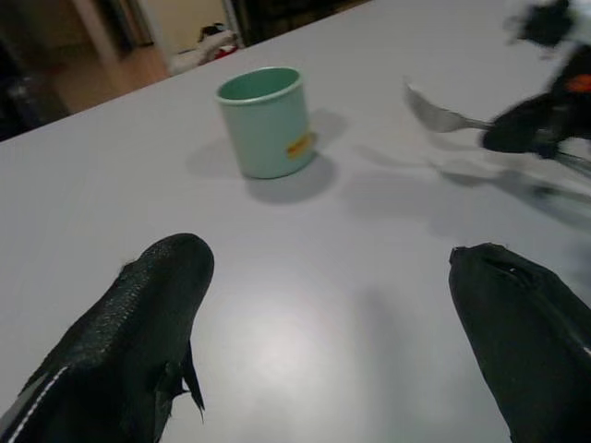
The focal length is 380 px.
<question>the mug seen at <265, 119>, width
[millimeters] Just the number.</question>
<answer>72</answer>
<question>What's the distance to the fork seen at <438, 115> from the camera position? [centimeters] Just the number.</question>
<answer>31.0</answer>
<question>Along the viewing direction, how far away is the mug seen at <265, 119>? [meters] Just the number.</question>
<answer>0.306</answer>
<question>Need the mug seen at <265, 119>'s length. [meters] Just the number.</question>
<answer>0.106</answer>
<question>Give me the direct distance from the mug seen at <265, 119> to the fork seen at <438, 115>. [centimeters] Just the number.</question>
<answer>14.2</answer>
